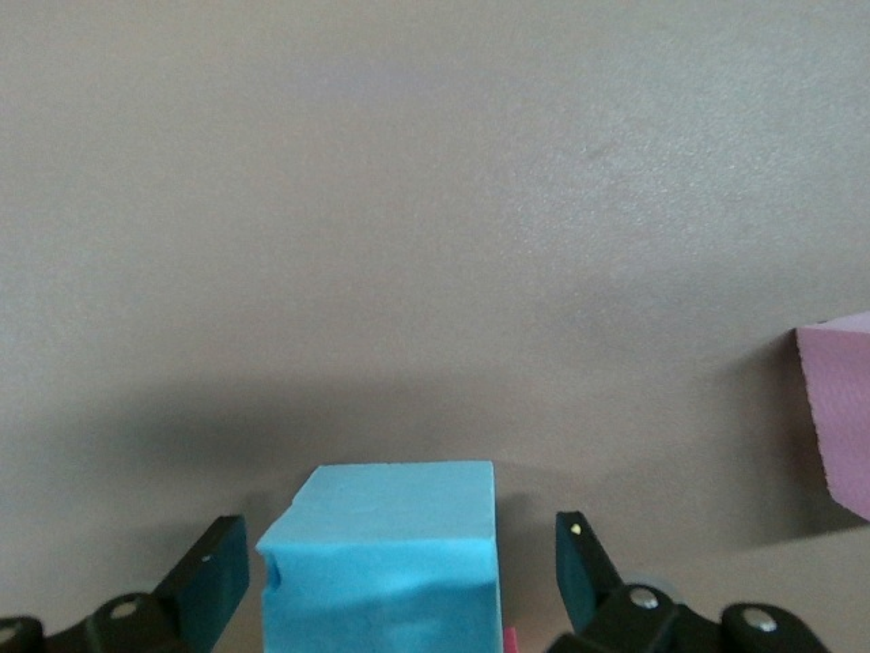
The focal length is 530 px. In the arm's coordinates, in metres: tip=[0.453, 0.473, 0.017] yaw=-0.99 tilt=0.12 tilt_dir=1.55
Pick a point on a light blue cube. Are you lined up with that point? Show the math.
Light blue cube: at (382, 557)
Going straight down, the gripper lands at: (403, 520)
Error right in the image ~ 0.001 m
Error up in the image ~ 0.007 m, ignoring height (the point only appears below the landing spot because of the viewpoint)
Image right, in the arm's axes = (cos(yaw), sin(yaw)) = (cos(-0.99), sin(-0.99)) = (0.549, -0.836)
Image up, in the arm's axes = (-sin(yaw), cos(yaw)) = (0.836, 0.549)
Move = error right * image right + error up * image up = 0.001 * (0.549, -0.836) + 0.007 * (0.836, 0.549) = (0.006, 0.003) m
New position = tip + move = (0.453, 0.473) + (0.006, 0.003) = (0.459, 0.476) m
Distance to move = sqrt(0.006**2 + 0.003**2) = 0.007 m
Lined up (within 0.02 m)? 0.007 < 0.02, so yes
